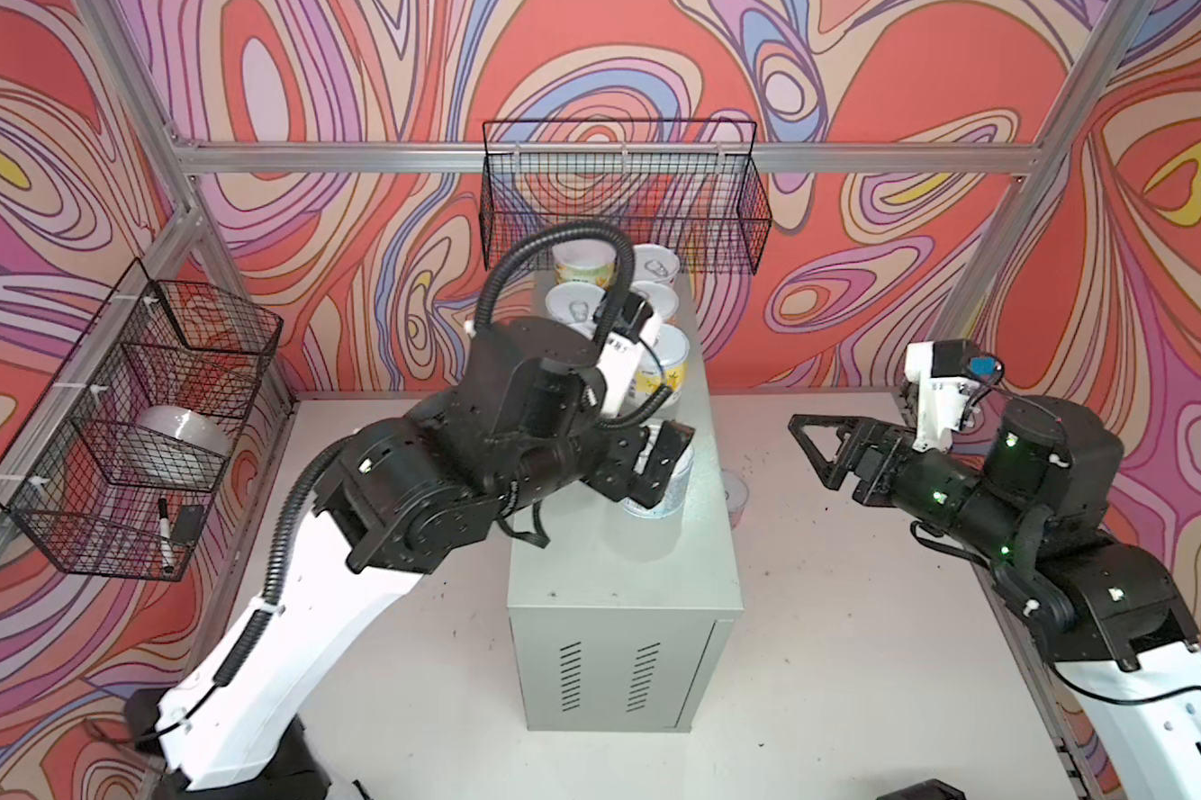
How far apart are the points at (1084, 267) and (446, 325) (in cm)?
94.5
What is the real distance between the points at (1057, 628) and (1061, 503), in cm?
8.0
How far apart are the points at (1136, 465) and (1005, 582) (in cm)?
50.2
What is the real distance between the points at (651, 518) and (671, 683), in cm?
20.8
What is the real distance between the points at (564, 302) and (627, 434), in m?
0.333
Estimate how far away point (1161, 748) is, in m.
0.388
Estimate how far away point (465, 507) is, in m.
0.367
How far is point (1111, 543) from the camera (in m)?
0.455
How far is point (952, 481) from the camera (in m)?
0.510
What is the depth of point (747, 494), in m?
1.024
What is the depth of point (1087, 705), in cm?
42.7
